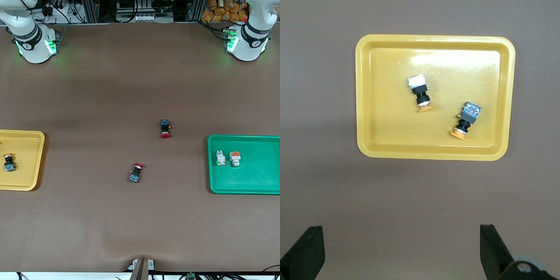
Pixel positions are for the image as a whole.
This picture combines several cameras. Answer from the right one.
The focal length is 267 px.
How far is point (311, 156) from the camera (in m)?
0.627
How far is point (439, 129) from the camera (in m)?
0.604
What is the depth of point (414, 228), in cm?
64.8
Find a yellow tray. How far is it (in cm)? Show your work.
Pixel: (390, 105)
Endpoints: (356, 95), (511, 99)
Apparent size = sqrt((511 - 356)^2 + (99 - 95)^2) = 155 px
Actual size ≈ 33.0 cm
Depth = focal length * actual size / apparent size = 267 * 33.0 / 155 = 56.8 cm
